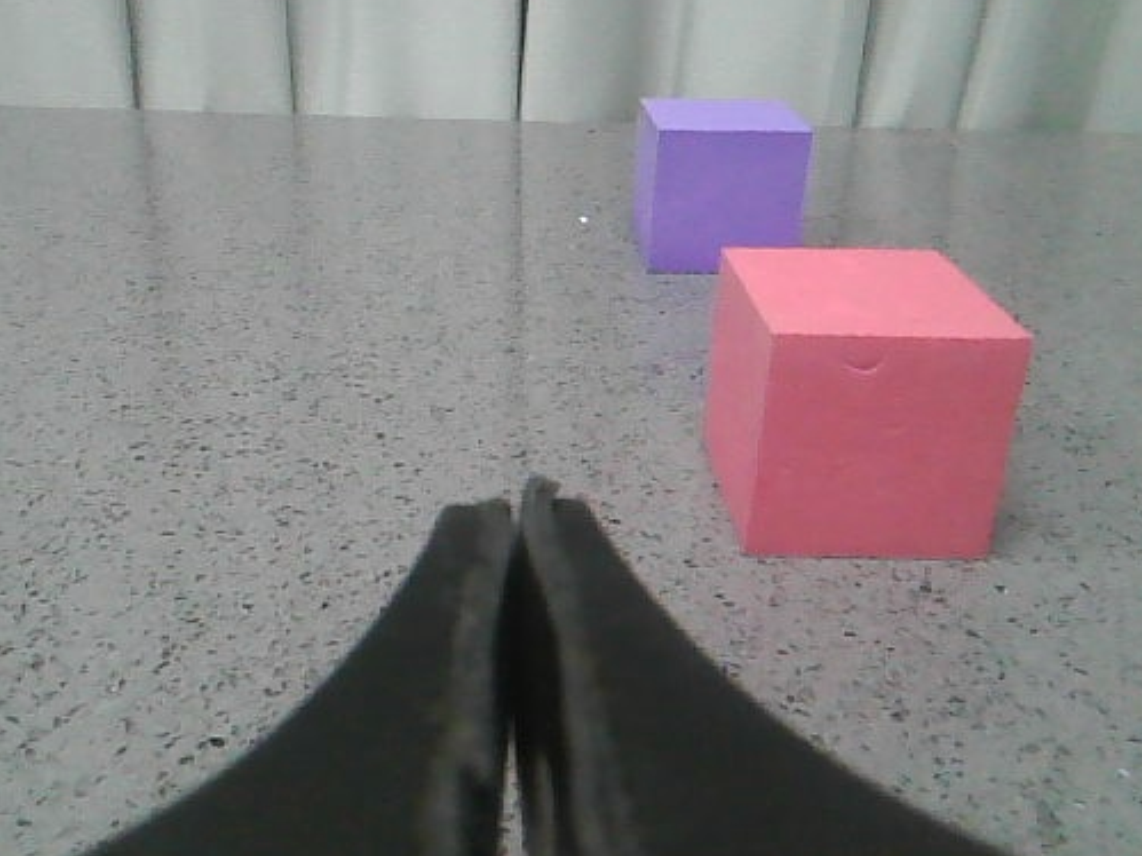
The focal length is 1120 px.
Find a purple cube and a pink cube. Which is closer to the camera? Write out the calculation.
Purple cube: at (722, 161), depth ~ 44.5 cm
Pink cube: at (868, 367), depth ~ 25.8 cm
Comparison: 25.8 < 44.5
Closer: pink cube
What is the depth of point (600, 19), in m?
0.690
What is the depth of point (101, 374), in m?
0.366
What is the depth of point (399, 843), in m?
0.062
